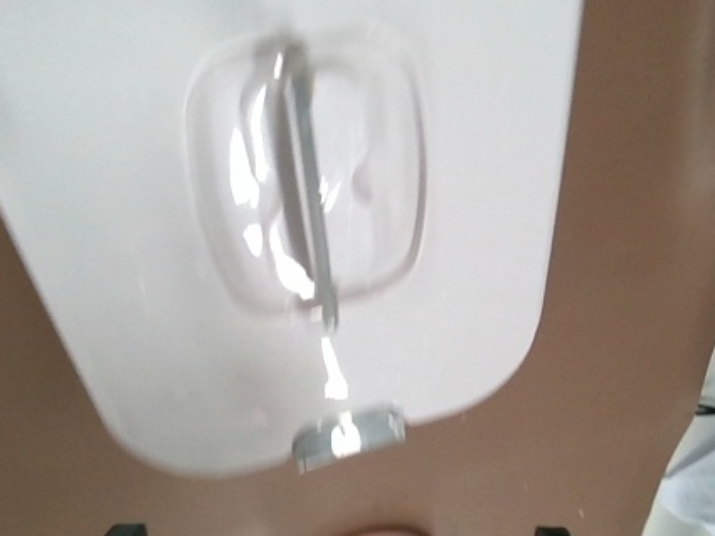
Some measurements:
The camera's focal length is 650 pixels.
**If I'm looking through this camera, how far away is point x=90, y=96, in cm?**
23.2 centimetres

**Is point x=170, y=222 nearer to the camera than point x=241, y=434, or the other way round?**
point x=170, y=222

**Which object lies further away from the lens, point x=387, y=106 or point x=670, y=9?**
point x=670, y=9

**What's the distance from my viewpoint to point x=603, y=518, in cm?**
81.5 centimetres

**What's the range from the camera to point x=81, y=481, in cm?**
52.9 centimetres

